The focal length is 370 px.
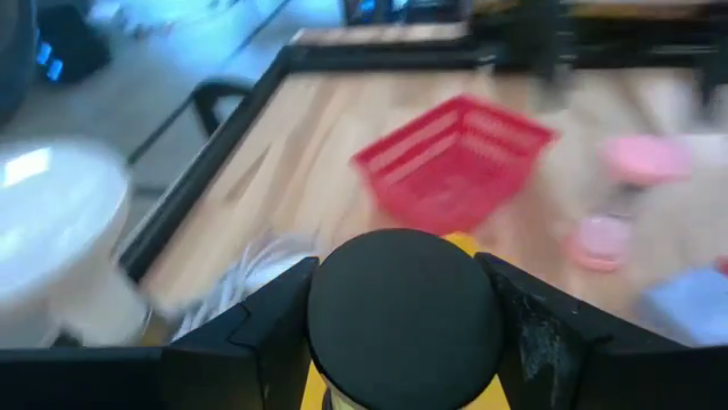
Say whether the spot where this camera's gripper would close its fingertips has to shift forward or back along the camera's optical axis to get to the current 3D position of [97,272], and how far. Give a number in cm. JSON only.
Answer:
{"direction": "forward", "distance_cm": 5.8}

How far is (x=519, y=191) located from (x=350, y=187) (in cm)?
16.6

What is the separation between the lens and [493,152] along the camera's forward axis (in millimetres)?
378

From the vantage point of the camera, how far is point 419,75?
1.789 feet

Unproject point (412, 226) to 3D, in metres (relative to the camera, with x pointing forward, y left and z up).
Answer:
(0.324, -0.040, -0.015)

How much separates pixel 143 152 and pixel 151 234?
205.6 cm

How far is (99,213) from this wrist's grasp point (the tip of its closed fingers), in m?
0.126

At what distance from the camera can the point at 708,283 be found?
9.45 inches

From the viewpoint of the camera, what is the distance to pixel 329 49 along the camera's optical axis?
0.612 meters

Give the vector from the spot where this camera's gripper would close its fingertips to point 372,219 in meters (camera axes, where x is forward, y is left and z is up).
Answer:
(0.239, 0.004, 0.009)

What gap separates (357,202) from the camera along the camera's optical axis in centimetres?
36.7

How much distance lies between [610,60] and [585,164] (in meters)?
0.230

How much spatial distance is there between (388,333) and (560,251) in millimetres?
272

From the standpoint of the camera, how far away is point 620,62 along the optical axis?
496 millimetres

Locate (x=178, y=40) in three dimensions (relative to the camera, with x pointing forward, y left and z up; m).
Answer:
(3.317, 1.712, 1.526)

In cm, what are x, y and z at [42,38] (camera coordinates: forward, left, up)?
(261.0, 231.5, 121.7)

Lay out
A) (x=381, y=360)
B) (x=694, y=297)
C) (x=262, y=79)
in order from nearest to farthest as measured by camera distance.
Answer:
(x=381, y=360) < (x=694, y=297) < (x=262, y=79)

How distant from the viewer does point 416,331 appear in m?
0.078

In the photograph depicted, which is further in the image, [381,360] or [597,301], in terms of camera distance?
[597,301]

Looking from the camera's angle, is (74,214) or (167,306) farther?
(167,306)

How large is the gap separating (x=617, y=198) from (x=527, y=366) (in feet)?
1.075

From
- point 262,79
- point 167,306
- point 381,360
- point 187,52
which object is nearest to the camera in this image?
point 381,360

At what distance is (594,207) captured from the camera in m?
0.330

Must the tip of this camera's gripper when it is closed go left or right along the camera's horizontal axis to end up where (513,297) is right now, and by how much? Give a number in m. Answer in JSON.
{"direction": "right", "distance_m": 0.022}

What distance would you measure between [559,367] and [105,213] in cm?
16.7

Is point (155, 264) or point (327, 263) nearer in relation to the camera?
point (327, 263)

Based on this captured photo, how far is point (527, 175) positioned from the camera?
13.26 inches
